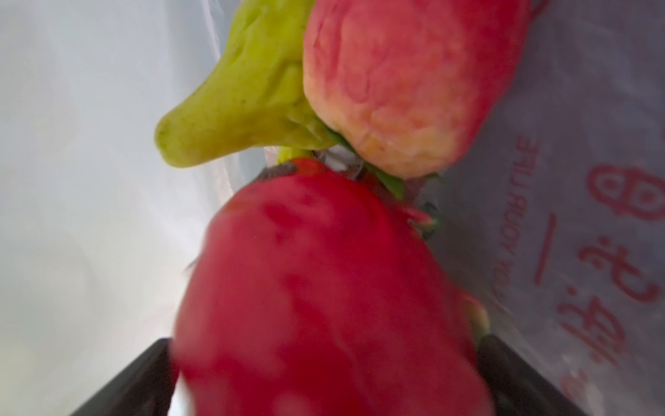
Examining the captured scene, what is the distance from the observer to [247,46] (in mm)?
102

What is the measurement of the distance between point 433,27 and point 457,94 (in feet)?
0.048

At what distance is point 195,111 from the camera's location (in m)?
0.106

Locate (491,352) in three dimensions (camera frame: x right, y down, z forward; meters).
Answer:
(0.045, 0.038, 0.092)

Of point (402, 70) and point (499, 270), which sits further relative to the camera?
point (499, 270)

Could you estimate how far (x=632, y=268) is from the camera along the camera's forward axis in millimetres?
79

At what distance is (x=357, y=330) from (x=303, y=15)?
0.092 m

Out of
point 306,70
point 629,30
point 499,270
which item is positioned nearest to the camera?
point 629,30

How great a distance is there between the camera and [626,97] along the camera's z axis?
0.066 meters

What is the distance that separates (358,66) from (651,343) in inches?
3.87

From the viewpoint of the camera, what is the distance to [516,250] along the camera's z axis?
10.6 centimetres

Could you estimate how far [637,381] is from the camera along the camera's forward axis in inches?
3.52

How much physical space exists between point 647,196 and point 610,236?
0.52 inches

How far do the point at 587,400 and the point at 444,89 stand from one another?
106mm

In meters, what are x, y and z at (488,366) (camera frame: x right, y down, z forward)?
(0.044, 0.042, 0.092)

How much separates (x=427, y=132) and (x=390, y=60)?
0.018 m

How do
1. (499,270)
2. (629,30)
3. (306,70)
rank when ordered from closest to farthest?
(629,30) → (306,70) → (499,270)

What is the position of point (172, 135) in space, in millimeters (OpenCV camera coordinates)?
(-59, -25, 107)

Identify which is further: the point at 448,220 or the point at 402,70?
the point at 448,220

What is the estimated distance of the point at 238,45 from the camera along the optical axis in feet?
0.342

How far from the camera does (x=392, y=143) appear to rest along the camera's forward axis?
8.0 centimetres

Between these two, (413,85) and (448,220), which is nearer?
(413,85)

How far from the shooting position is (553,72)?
0.246ft
